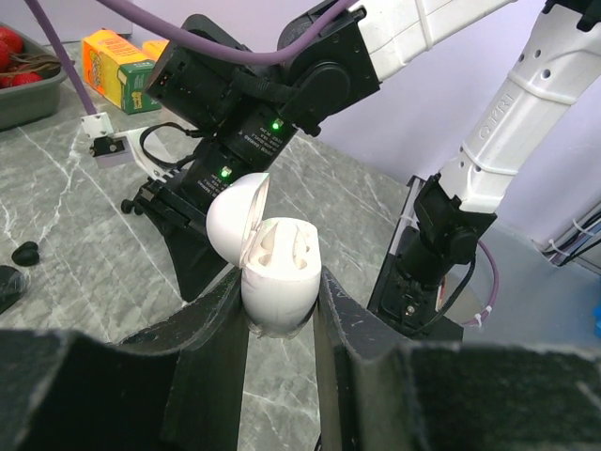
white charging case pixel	(280, 272)
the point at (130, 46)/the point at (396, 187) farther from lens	the point at (396, 187)
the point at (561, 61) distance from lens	12 in
